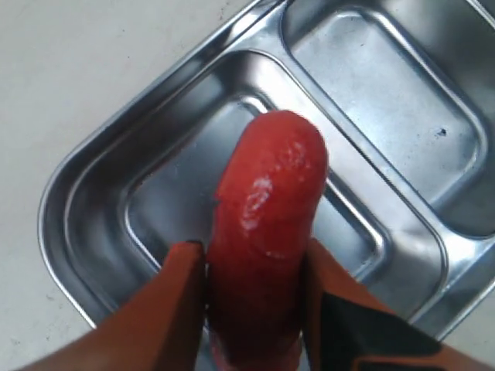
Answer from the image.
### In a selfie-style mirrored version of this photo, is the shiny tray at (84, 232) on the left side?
no

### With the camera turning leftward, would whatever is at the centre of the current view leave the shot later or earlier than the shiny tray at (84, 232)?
earlier

